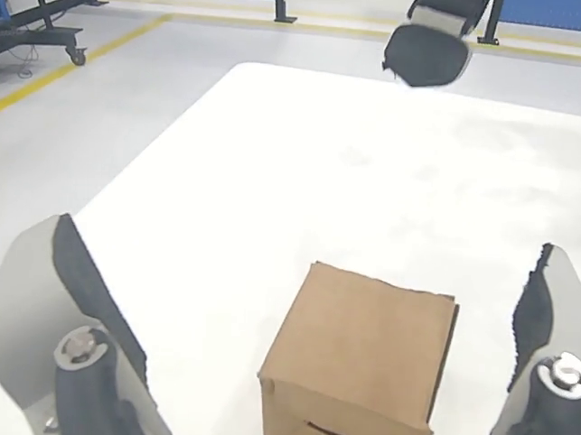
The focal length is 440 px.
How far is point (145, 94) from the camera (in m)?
2.050
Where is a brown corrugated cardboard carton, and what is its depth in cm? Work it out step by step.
Location: (349, 375)
Edge pixels: (265, 360), (433, 404)
Size in the image = √((433 − 265)² + (404 − 360)²) = 174 px
Real size ≈ 7.3 cm
Distance from the camera = focal length × real size ÷ size in the image = 440 × 7.3 ÷ 174 = 18.5 cm
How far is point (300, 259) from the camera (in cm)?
37.0
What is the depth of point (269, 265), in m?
0.361
